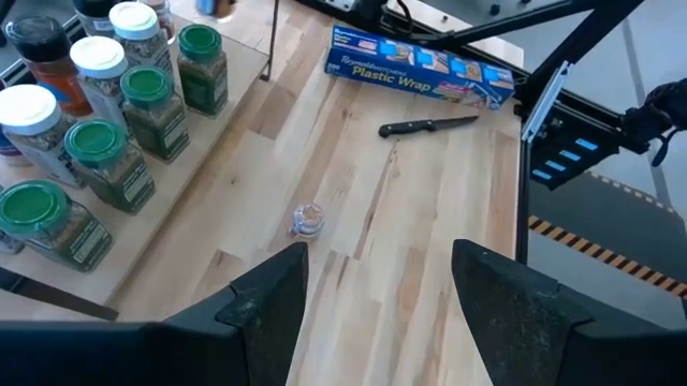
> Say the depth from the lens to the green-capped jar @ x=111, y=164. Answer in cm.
29.6 centimeters
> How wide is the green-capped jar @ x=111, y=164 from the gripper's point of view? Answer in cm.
5.8 centimeters
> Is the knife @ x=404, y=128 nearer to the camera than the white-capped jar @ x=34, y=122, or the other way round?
the white-capped jar
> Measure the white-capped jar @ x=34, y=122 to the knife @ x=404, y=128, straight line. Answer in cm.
46.5 centimeters
